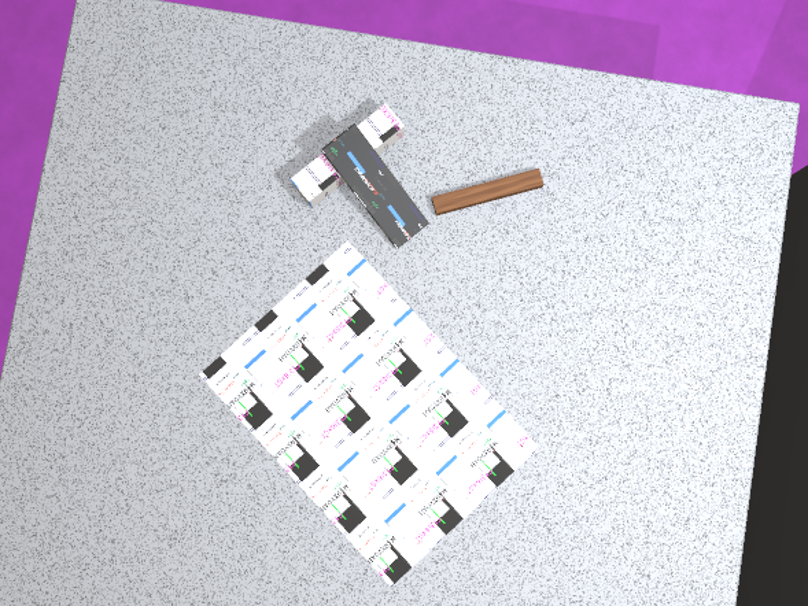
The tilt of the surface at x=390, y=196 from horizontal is 21 deg.
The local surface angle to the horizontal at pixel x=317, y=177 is 0 deg.
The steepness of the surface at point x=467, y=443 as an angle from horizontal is 0 deg.
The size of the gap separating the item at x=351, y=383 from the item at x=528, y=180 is 8.7 cm.
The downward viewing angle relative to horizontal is 83 deg.
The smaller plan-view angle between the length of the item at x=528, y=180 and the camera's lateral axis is 15 deg.
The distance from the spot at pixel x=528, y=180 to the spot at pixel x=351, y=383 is 28.4 cm.
